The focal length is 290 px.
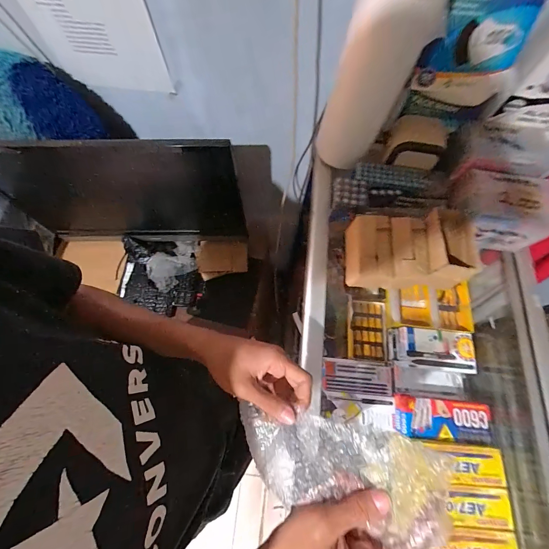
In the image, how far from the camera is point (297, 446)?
301 mm

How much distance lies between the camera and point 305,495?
10.82 inches

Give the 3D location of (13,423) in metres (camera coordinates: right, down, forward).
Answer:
(-0.176, 0.101, 0.194)

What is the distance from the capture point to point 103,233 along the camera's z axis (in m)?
0.79

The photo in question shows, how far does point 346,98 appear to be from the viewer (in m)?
0.44

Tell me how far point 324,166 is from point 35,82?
0.52m

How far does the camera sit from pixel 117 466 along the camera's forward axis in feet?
0.87

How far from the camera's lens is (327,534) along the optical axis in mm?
248

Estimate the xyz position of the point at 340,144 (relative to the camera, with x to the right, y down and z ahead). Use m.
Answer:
(0.119, -0.235, 0.518)

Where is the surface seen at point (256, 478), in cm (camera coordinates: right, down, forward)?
(-7.3, 84.3, 118.9)

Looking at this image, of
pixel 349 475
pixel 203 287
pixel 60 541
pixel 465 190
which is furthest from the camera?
pixel 203 287

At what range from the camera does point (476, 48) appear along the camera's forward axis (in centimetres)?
36.5

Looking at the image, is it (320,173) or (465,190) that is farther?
(320,173)

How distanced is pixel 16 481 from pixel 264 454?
21.3cm

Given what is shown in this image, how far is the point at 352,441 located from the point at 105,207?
2.388 ft

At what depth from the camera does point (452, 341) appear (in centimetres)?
58.7

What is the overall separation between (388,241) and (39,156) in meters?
0.65

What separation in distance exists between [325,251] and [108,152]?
44.5 cm

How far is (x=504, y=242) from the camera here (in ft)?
1.49

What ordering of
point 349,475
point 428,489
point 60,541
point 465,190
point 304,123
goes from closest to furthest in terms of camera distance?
1. point 60,541
2. point 428,489
3. point 349,475
4. point 465,190
5. point 304,123

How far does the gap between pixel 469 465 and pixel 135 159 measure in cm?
81.4

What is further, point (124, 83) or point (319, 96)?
point (319, 96)

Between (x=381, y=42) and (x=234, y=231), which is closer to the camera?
(x=381, y=42)
